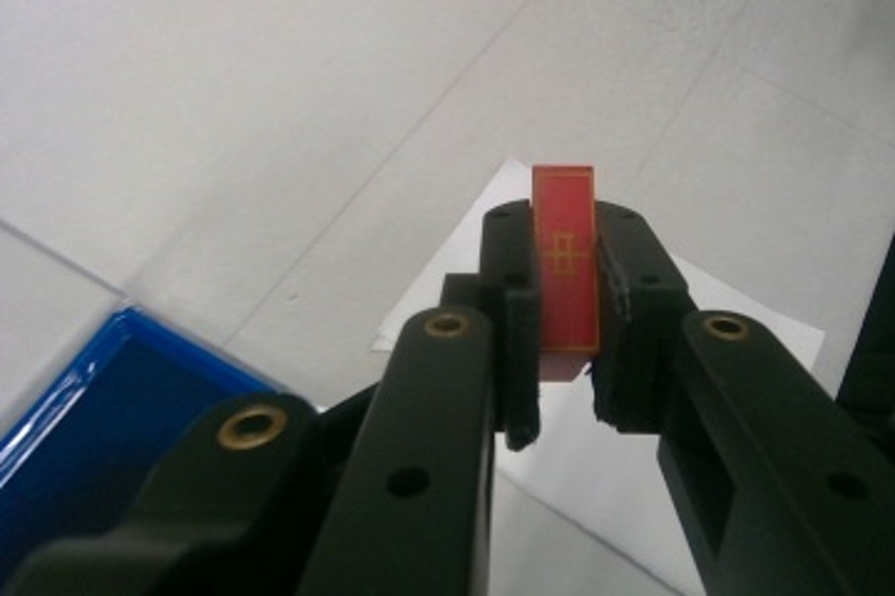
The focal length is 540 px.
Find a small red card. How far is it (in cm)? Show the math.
Pixel: (565, 259)
Edge pixels: (561, 166), (573, 377)
Size in pixels = sqrt((573 - 561)**2 + (377 - 166)**2) = 211 px
Actual size ~ 4.2 cm
Distance = focal length * actual size / size in pixels = 540 * 4.2 / 211 = 10.7 cm
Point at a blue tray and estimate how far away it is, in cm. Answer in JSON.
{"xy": [85, 430], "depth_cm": 16.4}
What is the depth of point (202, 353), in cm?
17.3
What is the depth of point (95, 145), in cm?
21.6
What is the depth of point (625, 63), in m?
0.256
